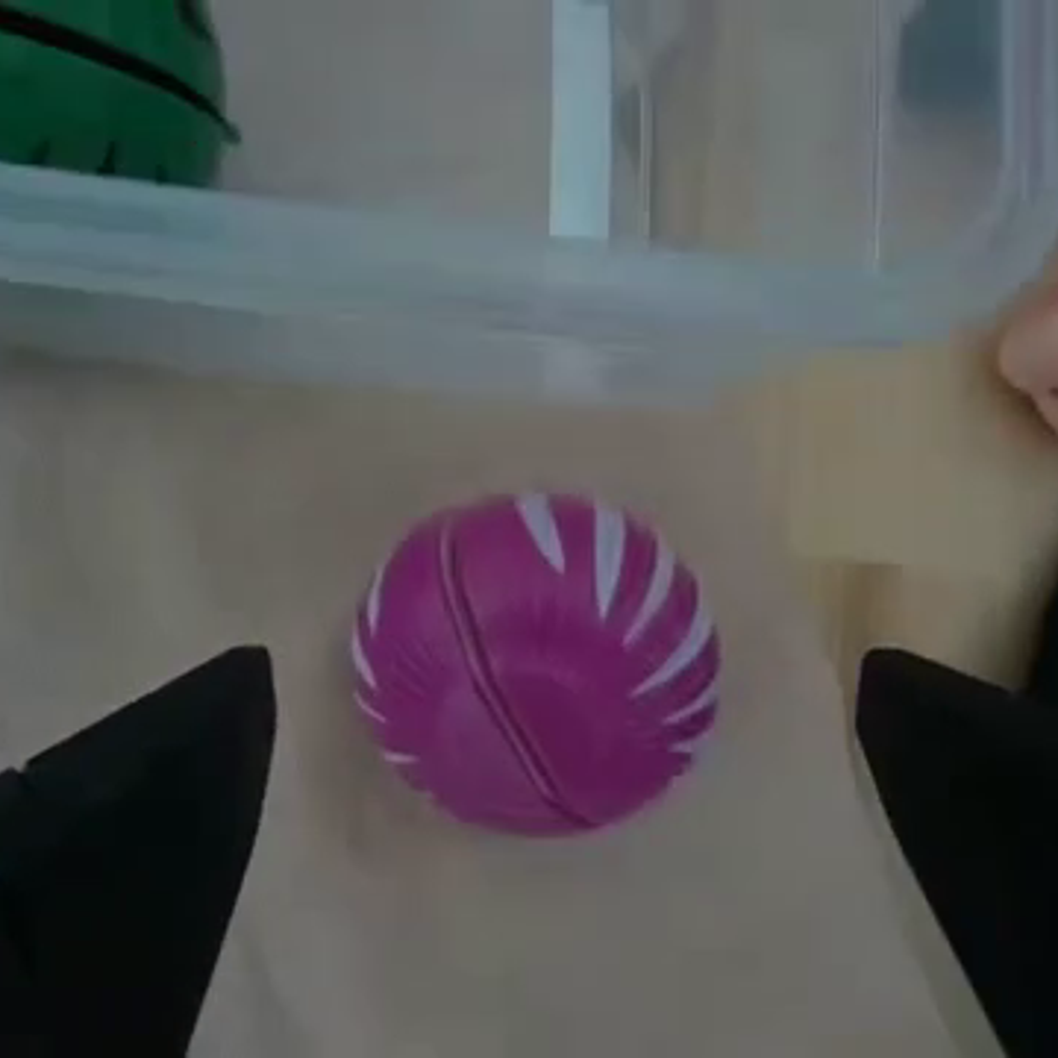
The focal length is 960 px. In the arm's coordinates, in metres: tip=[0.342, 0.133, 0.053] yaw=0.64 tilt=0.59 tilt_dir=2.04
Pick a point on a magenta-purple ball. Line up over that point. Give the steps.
Magenta-purple ball: at (539, 662)
Spot straight below the gripper: (537, 713)
Gap right in the picture ≈ -0.001 m
Gap up in the picture ≈ 0.007 m
Picture right, in the arm's axes = (cos(yaw), sin(yaw)) = (cos(0.64), sin(0.64)) = (0.802, 0.597)
Picture up, in the arm's axes = (-sin(yaw), cos(yaw)) = (-0.597, 0.802)
Move = gap right × picture right + gap up × picture up = -0.001 × (0.802, 0.597) + 0.007 × (-0.597, 0.802) = (-0.005, 0.005) m
Goal = tip + move = (0.342, 0.133) + (-0.005, 0.005) = (0.337, 0.138) m
Length of the move = √((-0.005)² + 0.005²) = 0.007 m
Lined up to begin with (within 0.02 m)? 0.007 < 0.02, so yes
